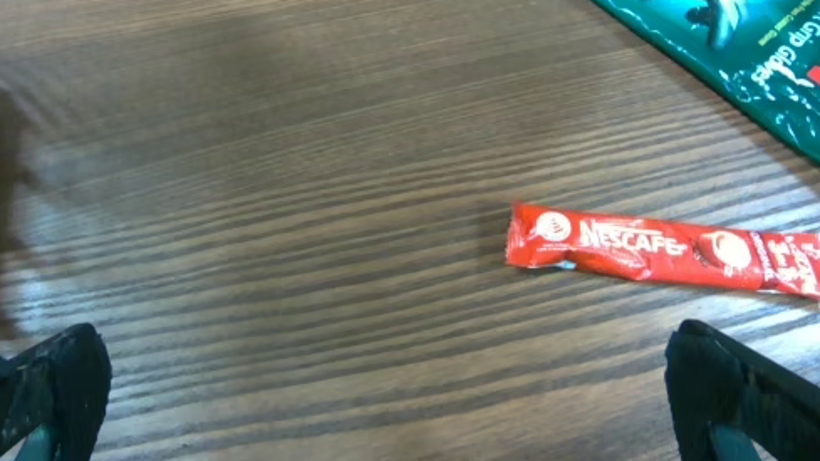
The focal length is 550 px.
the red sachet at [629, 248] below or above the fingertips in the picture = Above
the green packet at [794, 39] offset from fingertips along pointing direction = 9 inches
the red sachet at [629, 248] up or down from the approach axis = Down
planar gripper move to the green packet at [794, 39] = 9 inches right; 0 inches up
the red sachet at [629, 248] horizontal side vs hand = Right
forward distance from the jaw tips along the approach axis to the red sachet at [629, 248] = 5 inches
